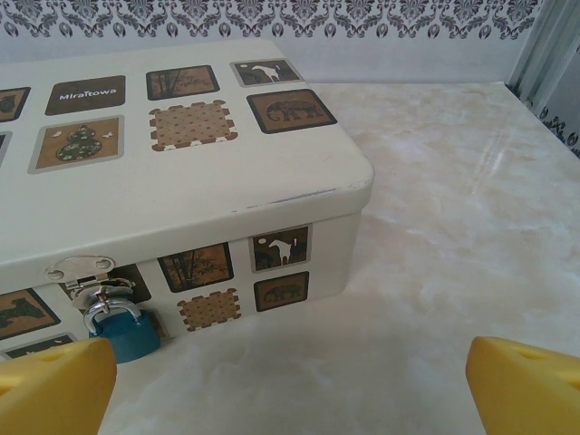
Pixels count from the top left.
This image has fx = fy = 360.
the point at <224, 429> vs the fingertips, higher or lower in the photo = Lower
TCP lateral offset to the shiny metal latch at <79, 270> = Left by 8 cm
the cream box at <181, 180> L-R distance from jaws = Left by 4 cm
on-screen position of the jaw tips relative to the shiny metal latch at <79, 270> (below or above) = Below
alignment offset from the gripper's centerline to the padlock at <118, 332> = Left by 7 cm / down by 4 cm
